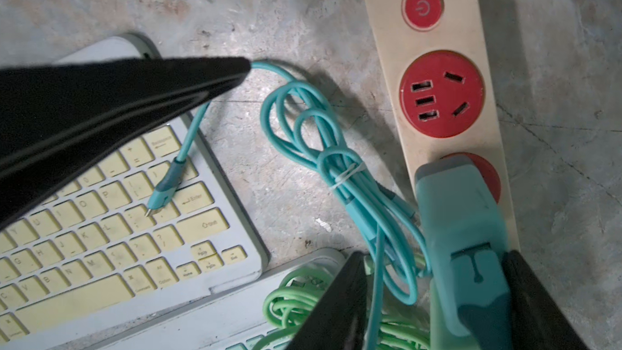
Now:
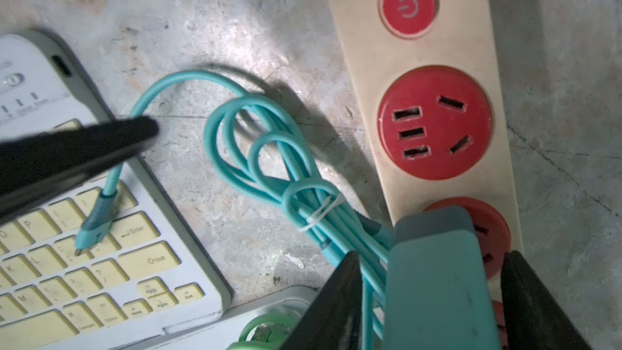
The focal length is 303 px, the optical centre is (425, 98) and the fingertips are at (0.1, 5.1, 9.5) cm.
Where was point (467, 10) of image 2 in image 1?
[463, 10]
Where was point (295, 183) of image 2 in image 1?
[327, 149]
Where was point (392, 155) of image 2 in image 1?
[410, 118]
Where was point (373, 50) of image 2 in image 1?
[397, 39]
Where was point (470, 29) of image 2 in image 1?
[466, 24]
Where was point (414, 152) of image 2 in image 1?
[426, 115]
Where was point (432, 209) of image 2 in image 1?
[442, 158]
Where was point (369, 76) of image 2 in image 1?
[394, 59]
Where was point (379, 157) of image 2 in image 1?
[400, 121]
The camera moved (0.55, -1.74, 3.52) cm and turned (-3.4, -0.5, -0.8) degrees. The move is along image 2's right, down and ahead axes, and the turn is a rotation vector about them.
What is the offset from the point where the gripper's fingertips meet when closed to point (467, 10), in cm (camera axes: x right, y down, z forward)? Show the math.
Match in image 1: (463, 10)
Lens distortion: small, but non-square pixels can throw off triangulation
Estimated depth: about 8.8 cm
Right of the camera: about 1.2 cm
Down from the camera: about -2.4 cm
Offset = (right, down, depth) - fingertips = (1.2, -2.4, 8.8) - (0.1, 5.1, 9.5) = (1.1, -7.5, -0.7) cm
Between the fingers? no
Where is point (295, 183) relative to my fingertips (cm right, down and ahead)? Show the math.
Match in image 1: (327, 149)
Lens distortion: small
Without the rotation = (327, 149) rotated by (3.4, 0.5, 0.8) degrees = (330, 129)
Disparity in y = 129 - 183 = -54 px
Pixels from centre = 129 - 98 = 31 px
Depth = (focal length * move down - pixels from centre * move ahead) / disparity = (303 * (-1.74) - 31 * 3.52) / (-54) = (-527.22 - 109.12) / (-54) = -636.34 / (-54) = 11.8 cm
Right of the camera: about -5.0 cm
Down from the camera: about 3.1 cm
Offset = (right, down, depth) - fingertips = (-5.0, 3.1, 11.8) - (0.1, 5.1, 9.5) = (-5.1, -2.0, 2.3) cm
Between the fingers? no
